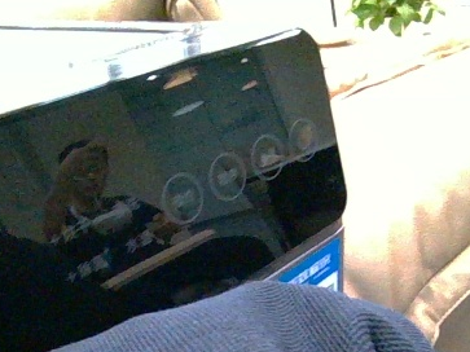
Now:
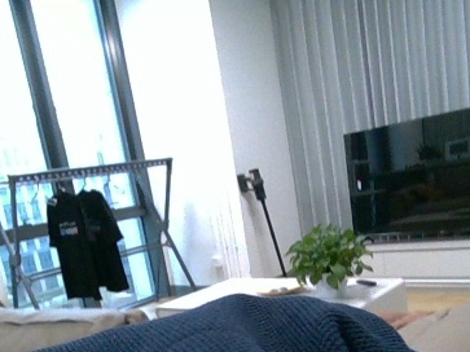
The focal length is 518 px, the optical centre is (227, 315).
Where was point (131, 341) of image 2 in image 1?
on the gripper
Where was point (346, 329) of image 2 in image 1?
on the gripper
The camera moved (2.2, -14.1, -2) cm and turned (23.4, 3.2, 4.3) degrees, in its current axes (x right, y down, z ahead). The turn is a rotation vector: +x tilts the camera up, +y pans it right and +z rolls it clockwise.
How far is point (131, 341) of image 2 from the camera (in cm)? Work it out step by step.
Match in image 1: it moves with the camera, so can't triangulate
Depth by eye ≈ 8.7 cm
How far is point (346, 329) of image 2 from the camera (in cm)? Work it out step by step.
Match in image 1: it moves with the camera, so can't triangulate
Depth by eye ≈ 8.5 cm
